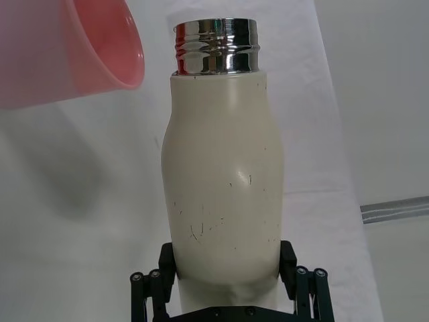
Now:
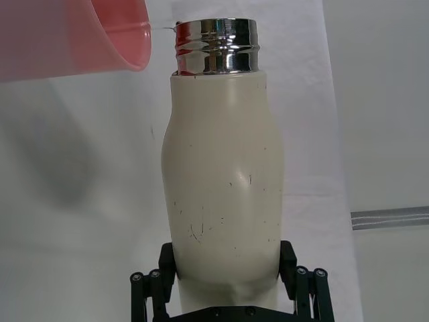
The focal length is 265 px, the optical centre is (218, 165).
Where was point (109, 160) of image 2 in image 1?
[116, 171]
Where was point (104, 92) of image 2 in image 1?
[108, 108]
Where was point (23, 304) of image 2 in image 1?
[46, 304]
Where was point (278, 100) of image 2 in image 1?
[278, 101]
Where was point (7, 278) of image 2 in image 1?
[31, 281]
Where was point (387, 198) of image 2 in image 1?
[397, 190]
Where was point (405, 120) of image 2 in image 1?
[409, 110]
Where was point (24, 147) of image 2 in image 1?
[38, 164]
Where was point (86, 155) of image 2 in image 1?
[94, 167]
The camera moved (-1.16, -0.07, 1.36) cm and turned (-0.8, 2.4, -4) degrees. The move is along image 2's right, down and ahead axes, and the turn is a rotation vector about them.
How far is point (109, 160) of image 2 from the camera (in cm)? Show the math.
Match in image 1: (116, 171)
Lens distortion: small
With the camera's turn undone = (116, 171) rotated by (0.8, -2.4, 4) degrees = (103, 160)
Disparity in x = 103 - 109 = -6 px, too small to triangulate
Estimated depth ~ 23.3 cm
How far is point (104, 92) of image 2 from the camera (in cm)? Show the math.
Match in image 1: (108, 108)
Lens distortion: small
With the camera's turn undone = (108, 108) rotated by (0.8, -2.4, 4) degrees = (99, 95)
Disparity in x = 99 - 104 = -5 px, too small to triangulate
Estimated depth ~ 23.9 cm
